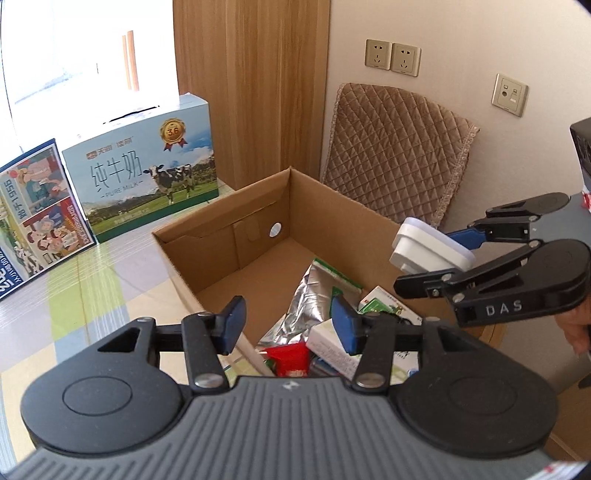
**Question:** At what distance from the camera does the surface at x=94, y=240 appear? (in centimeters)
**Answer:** Estimated at 43.5 cm.

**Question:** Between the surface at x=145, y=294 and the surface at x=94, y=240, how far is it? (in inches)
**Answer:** Roughly 7.4 in.

